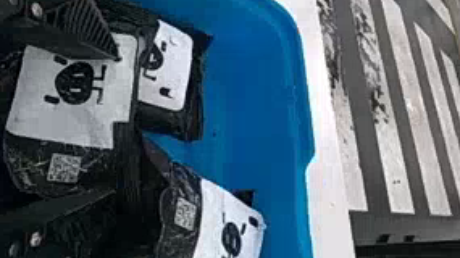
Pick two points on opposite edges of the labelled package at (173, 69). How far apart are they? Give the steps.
Real size ≈ 6.9 cm
Edges: (168, 133), (178, 27)
Size in the image = √((178 − 168)² + (133 − 27)²) = 106 px
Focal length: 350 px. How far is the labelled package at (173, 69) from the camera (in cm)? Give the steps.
Distance = focal length × real size ÷ size in the image = 350 × 6.9 ÷ 106 = 22.8 cm
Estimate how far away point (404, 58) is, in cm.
318.4
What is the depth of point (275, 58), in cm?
27.7
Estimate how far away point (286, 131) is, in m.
0.26
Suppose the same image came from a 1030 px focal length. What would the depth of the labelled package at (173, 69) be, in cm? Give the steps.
Distance = focal length × real size ÷ size in the image = 1030 × 6.9 ÷ 106 = 67.0 cm
